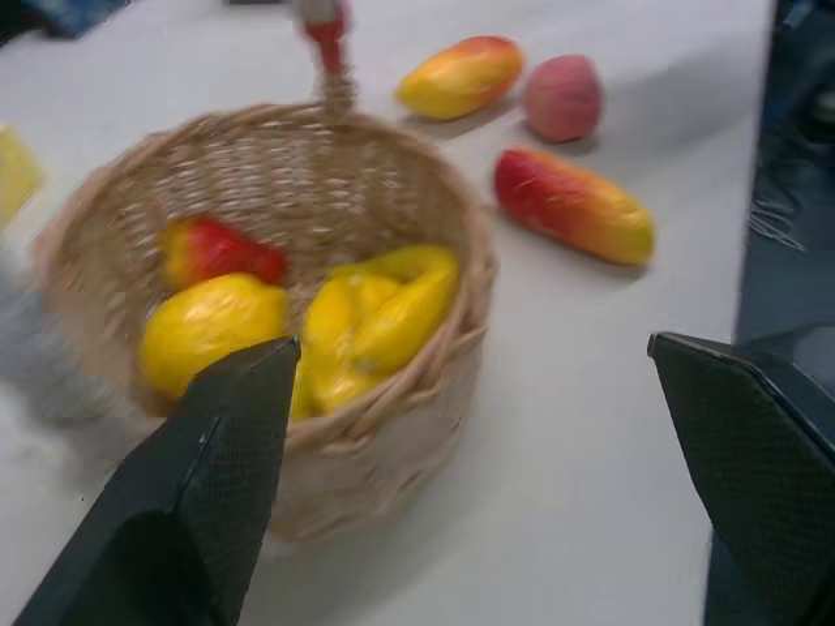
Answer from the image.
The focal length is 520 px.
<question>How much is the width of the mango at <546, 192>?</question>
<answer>approximately 4.5 centimetres</answer>
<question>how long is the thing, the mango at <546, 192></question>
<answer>approximately 11.1 centimetres</answer>
